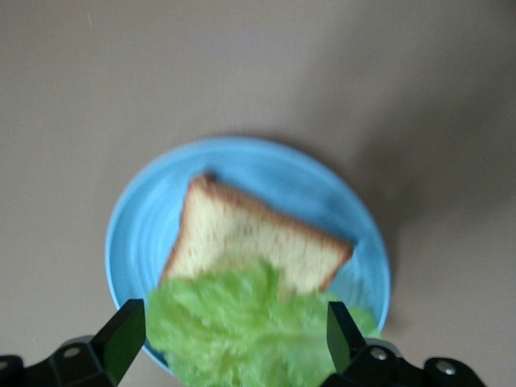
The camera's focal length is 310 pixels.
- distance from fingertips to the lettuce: 26 mm.
